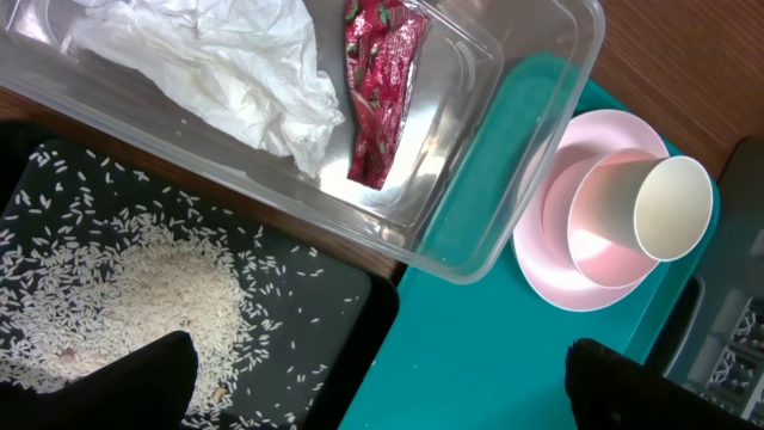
(1) which way to nudge the arm for the pink plate at 603,131, left or right
Solution: The pink plate at 603,131? right.
(2) So if I just push forward from here, do I pass within 5 centimetres of the white tissue at 223,51?
Solution: No
(3) how much further does the gripper need to advance to be level with the black tray at 343,345
Roughly is fine.
Solution: About 17 centimetres.
(4) The gripper needs to line up with the cup at 642,207; what side-to-side move does that take? Roughly is fine.
Solution: From here, 19 centimetres right.
(5) In gripper-forward terms, how far away is the cup at 642,207 from the tips? Roughly is fine.
Solution: I'd say 19 centimetres.
(6) Compute the x-y correction (tool frame, no approach) needed to point the gripper at the red wrapper at 386,28. Roughly is fine.
Solution: Go 0 centimetres right and 7 centimetres up.
